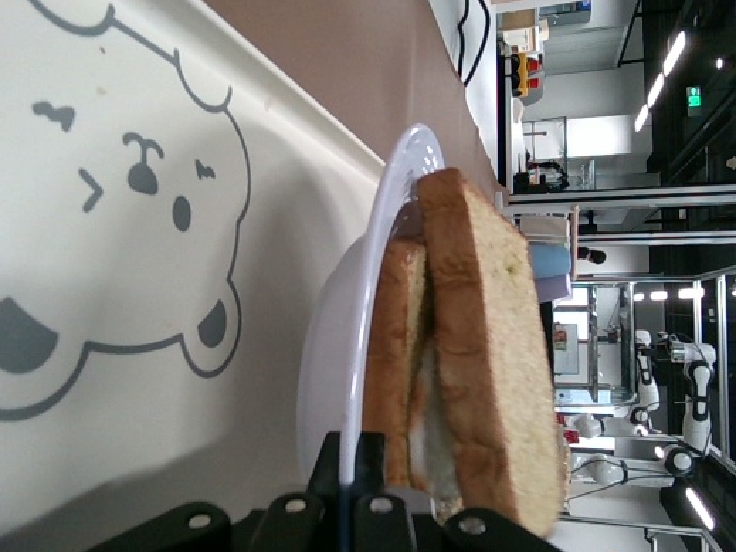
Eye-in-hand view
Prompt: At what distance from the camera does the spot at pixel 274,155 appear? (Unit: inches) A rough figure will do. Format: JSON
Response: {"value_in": 9}

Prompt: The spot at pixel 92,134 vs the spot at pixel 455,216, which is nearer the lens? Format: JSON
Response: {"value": "spot at pixel 92,134"}

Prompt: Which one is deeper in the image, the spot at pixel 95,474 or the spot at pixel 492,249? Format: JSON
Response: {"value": "spot at pixel 492,249"}

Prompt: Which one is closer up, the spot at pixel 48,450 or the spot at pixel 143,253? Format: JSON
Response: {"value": "spot at pixel 48,450"}

